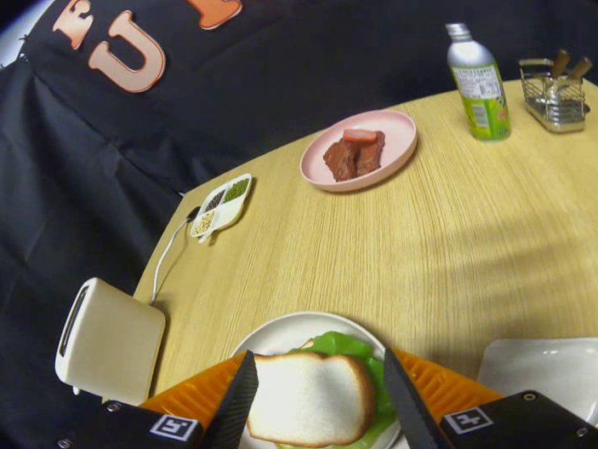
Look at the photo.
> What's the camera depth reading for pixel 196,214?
66.4 centimetres
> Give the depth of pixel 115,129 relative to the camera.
83.7 centimetres
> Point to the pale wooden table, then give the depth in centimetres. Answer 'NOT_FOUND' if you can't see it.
514,248, 19.9 centimetres
